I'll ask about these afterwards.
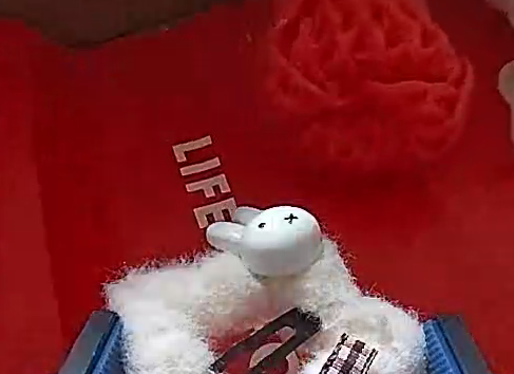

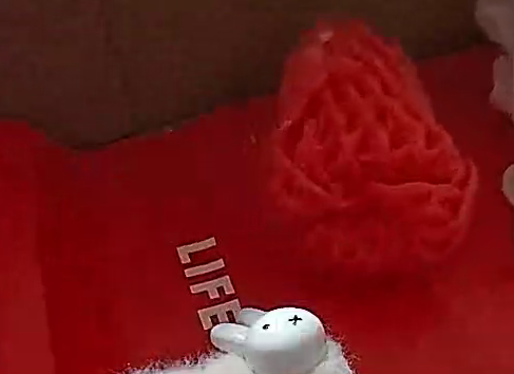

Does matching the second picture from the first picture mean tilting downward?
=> no
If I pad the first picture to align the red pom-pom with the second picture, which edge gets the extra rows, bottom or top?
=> top
